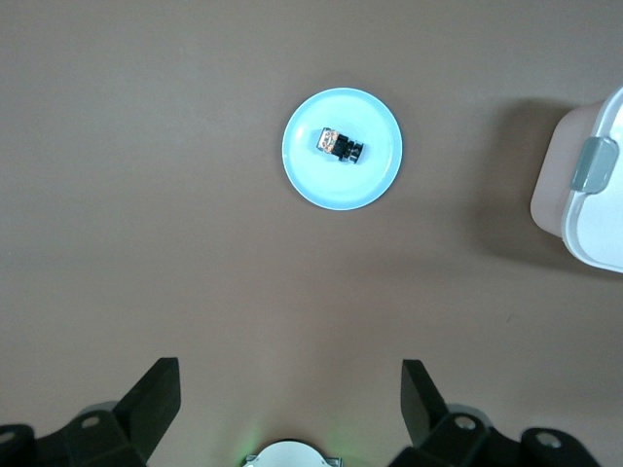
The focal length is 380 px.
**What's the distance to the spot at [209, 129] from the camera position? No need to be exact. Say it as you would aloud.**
Six hundred two millimetres.

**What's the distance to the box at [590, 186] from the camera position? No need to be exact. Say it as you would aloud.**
Four hundred forty-nine millimetres.

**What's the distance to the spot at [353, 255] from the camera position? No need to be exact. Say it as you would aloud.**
Six hundred forty millimetres.

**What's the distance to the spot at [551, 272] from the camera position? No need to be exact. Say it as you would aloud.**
Six hundred thirty-six millimetres.

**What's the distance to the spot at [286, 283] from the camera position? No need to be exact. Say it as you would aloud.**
Six hundred fifty-four millimetres.

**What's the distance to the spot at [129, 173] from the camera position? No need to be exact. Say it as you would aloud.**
Six hundred twenty-one millimetres.

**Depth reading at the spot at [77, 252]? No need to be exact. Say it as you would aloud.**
Six hundred fifty-four millimetres.

